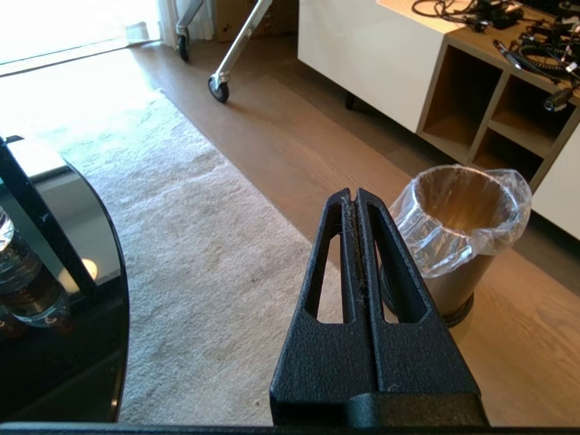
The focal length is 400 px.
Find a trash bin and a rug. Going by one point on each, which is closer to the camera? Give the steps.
Trash bin: at (460, 210), depth ≈ 86.2 cm
Rug: at (215, 251), depth ≈ 100.6 cm
Comparison: 86.2 < 100.6
Closer: trash bin
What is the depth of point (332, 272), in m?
0.987
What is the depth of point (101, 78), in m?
1.546
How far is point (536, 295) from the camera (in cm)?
97.5
